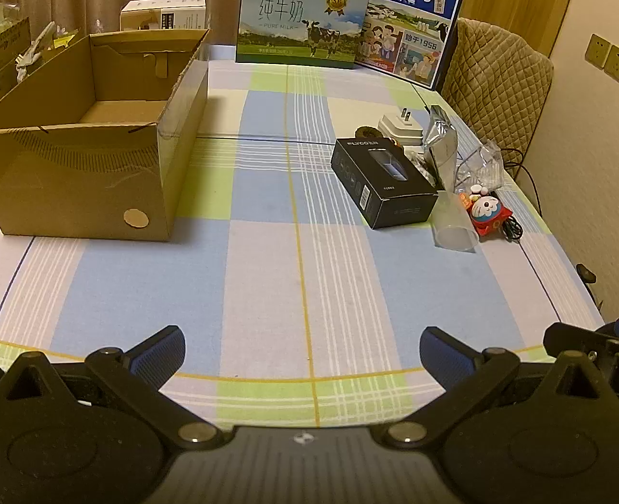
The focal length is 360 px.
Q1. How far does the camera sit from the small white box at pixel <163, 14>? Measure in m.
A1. The z-distance from the camera to the small white box at pixel <163, 14> is 0.566 meters.

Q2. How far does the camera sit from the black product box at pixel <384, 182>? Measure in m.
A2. The z-distance from the camera to the black product box at pixel <384, 182> is 0.387 meters.

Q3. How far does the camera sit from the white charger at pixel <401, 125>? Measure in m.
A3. The z-distance from the camera to the white charger at pixel <401, 125> is 0.539 meters.

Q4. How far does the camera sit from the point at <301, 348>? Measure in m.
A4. The z-distance from the camera to the point at <301, 348> is 0.284 meters.

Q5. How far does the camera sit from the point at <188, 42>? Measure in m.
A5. The z-distance from the camera to the point at <188, 42> is 0.465 meters.

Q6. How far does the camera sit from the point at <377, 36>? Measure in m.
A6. The z-distance from the camera to the point at <377, 36> is 0.733 meters.

